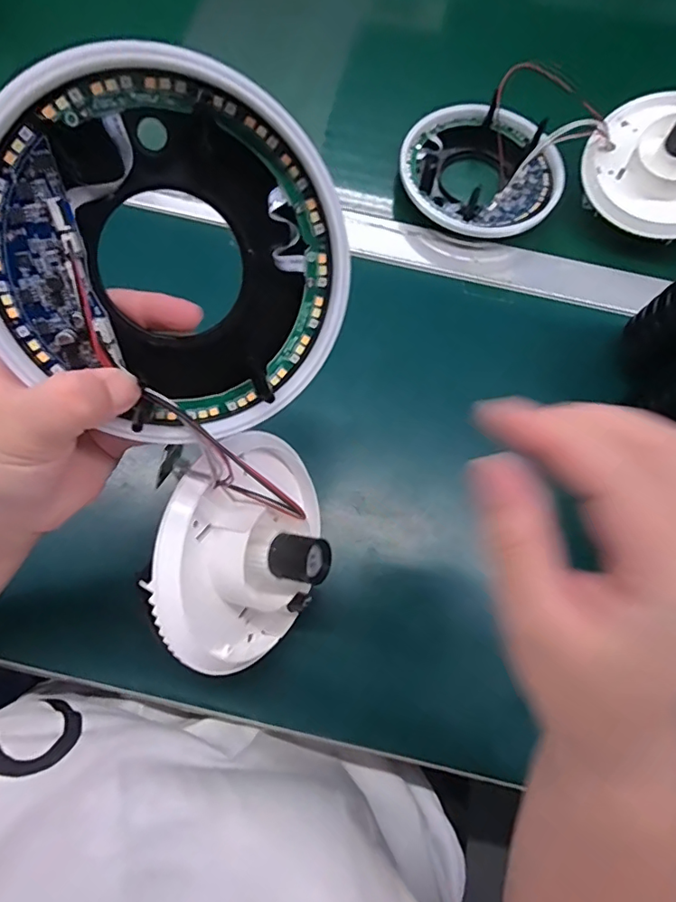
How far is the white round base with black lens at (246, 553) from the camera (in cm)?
26.9
